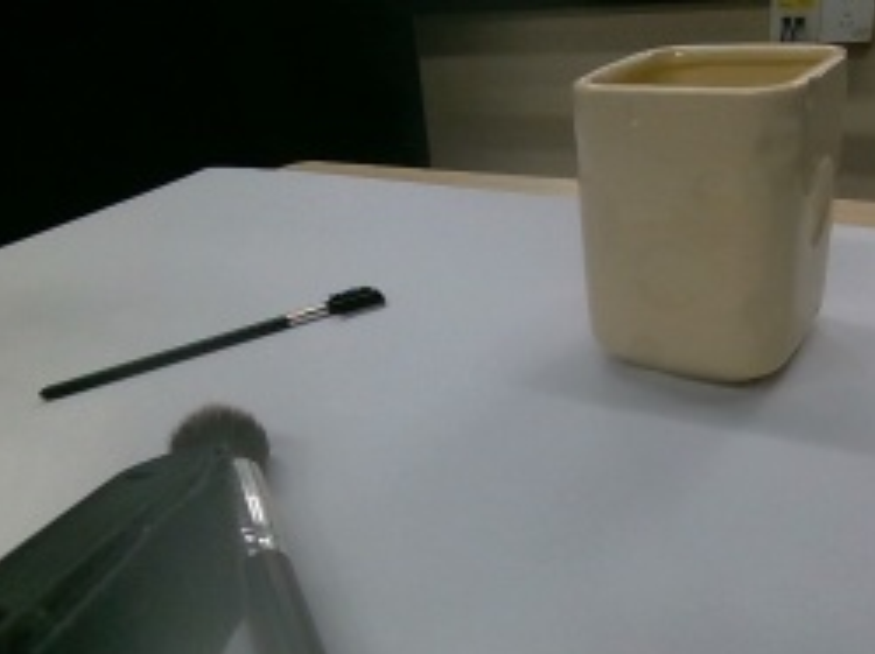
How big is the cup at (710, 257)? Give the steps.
Physical span ≈ 13.4 cm
Edges: (710, 47), (710, 379)
Apparent span = 379 - 47 = 332 px
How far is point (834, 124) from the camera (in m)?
0.27
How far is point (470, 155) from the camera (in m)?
1.81
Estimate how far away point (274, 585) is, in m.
0.21
